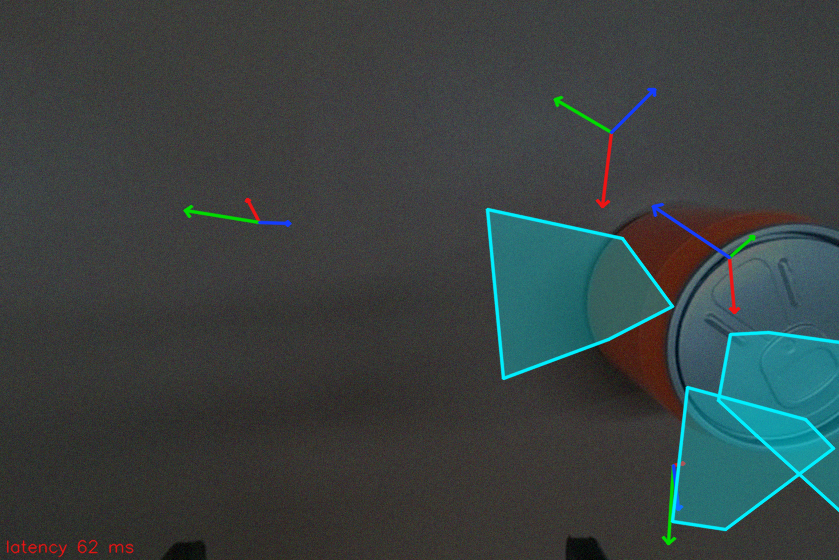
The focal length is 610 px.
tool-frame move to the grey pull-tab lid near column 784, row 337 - 264 millimetres to the right, then 22 millimetres up, then 262 millimetres forward
